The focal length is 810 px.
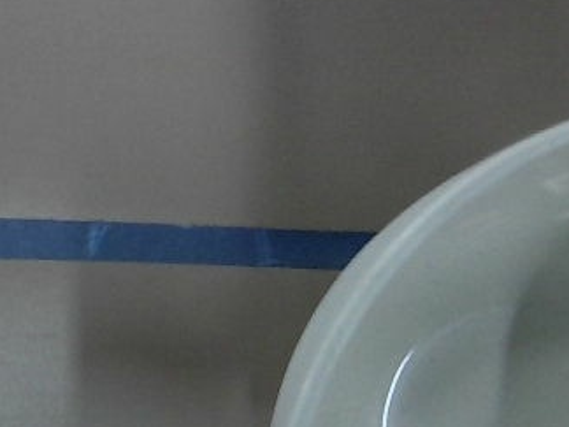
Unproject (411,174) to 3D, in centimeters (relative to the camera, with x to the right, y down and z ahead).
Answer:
(3.2, -1.0, 21.1)

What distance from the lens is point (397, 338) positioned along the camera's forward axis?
0.198 m

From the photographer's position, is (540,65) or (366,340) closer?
(366,340)

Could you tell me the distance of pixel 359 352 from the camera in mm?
192

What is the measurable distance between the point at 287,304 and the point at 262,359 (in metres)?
0.015

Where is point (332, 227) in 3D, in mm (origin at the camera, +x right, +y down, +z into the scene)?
(12, 4, 207)

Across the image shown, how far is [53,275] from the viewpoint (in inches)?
7.72

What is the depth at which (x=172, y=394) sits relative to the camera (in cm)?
20.0

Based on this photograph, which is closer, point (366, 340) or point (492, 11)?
point (366, 340)

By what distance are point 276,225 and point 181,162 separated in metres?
0.028

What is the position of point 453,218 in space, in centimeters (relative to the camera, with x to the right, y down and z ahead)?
(3.8, 0.1, 19.2)

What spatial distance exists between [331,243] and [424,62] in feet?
0.171

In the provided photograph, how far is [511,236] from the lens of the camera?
202mm

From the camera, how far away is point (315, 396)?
0.177 meters

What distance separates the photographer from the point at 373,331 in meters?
0.193

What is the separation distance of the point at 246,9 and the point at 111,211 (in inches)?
2.40

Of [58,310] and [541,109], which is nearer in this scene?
[58,310]

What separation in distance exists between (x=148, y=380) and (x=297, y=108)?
0.254ft

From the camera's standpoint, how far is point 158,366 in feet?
0.655

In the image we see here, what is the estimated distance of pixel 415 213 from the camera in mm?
188

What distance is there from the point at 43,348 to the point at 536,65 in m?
0.144
